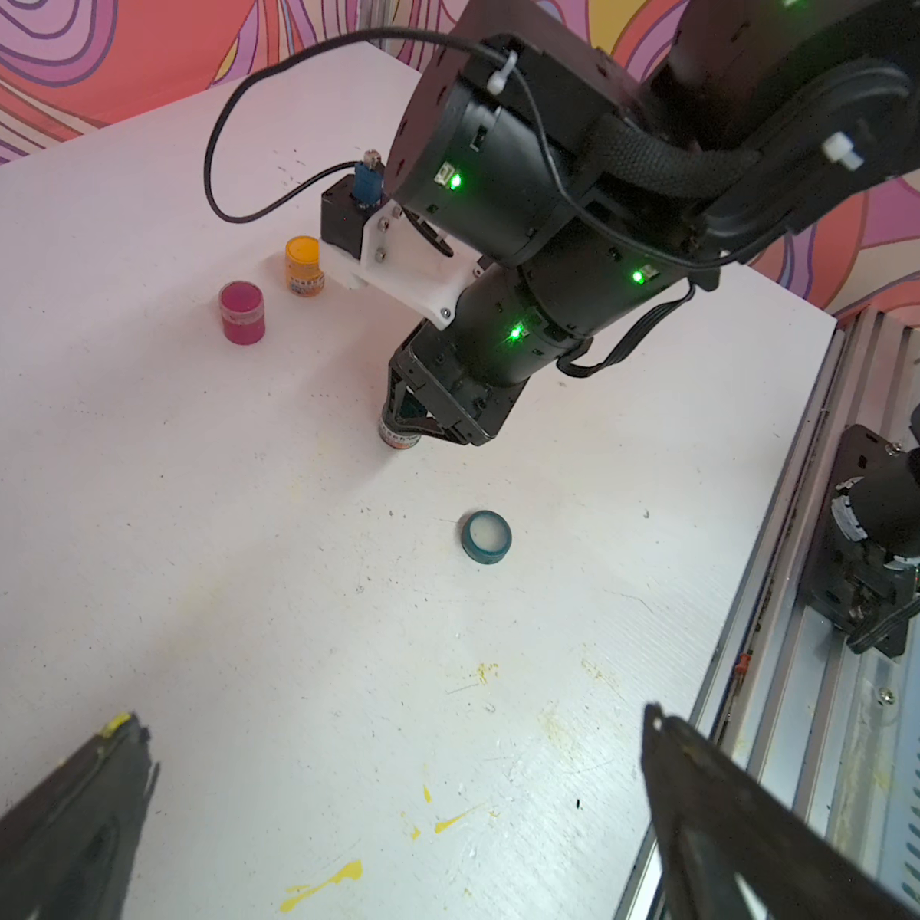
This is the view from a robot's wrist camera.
wrist view, fingers at the orange jar at pixel 302,265, up or down?
up
what's the side-to-side gap from the fingers to the orange jar at pixel 302,265
In centimeters, please. Digits only. Use signs: + is right.
-7.3
Left or right: where is the lid relative to the jaws?
right
In the direction the gripper is pointing, how far off is the pink jar at pixel 242,313? In centimeters, please. Digits only.
32.7
For the next grasp on the pink jar at pixel 242,313, shift left or shift right?
left
